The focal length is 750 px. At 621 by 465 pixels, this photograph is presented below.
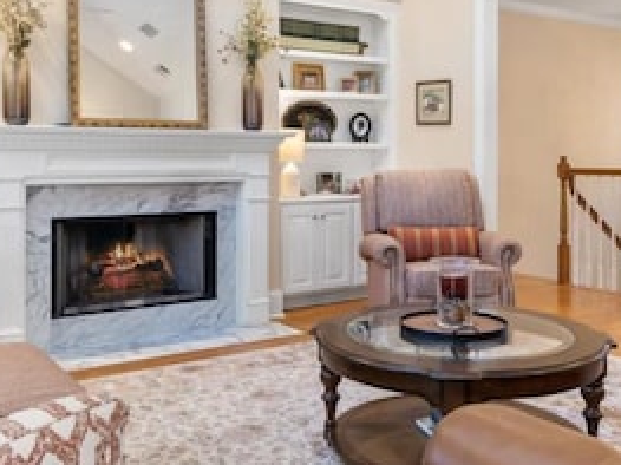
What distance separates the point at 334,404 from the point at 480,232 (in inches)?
81.2

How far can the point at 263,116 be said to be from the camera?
5.00 metres

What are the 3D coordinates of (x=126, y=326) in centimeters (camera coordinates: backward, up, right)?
(-477, -56, -112)

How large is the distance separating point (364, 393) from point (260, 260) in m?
1.67

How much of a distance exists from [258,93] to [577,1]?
381 centimetres

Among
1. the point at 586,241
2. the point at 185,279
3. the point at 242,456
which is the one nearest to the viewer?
the point at 242,456

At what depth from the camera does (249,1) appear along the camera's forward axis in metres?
4.96

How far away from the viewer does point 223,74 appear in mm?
4922

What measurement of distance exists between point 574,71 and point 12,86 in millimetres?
5556

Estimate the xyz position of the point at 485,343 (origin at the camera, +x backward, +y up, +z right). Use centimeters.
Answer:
(-273, -39, 63)

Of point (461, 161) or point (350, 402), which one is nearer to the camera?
point (350, 402)

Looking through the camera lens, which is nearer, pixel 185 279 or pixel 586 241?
pixel 185 279

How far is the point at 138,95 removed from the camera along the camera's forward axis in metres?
4.62

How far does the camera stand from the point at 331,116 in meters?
6.09

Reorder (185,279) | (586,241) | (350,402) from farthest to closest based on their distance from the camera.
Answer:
1. (586,241)
2. (185,279)
3. (350,402)

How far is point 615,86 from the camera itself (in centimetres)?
791

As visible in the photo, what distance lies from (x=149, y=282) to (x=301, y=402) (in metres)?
1.87

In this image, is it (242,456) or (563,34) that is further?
(563,34)

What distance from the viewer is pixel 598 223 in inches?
257

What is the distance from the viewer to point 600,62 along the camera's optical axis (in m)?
7.74

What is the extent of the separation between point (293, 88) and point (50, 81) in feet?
6.78

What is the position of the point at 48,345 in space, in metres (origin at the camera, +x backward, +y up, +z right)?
(-4.53, -0.64, -1.51)

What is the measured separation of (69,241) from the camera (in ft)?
15.3
